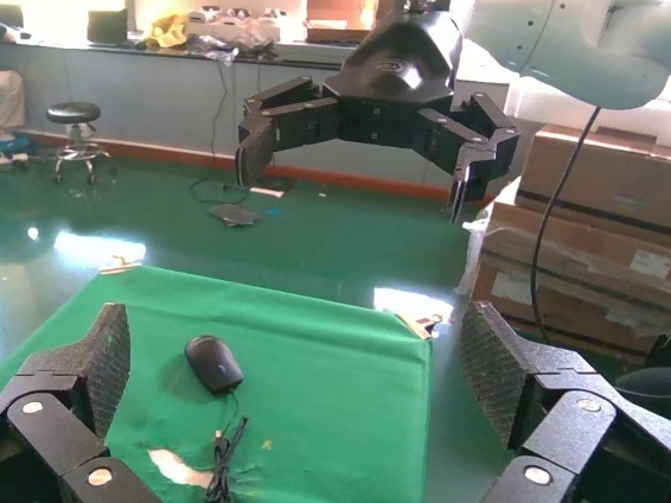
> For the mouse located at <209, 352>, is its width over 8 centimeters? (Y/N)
N
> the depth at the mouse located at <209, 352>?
The mouse located at <209, 352> sits 0.740 meters from the camera.
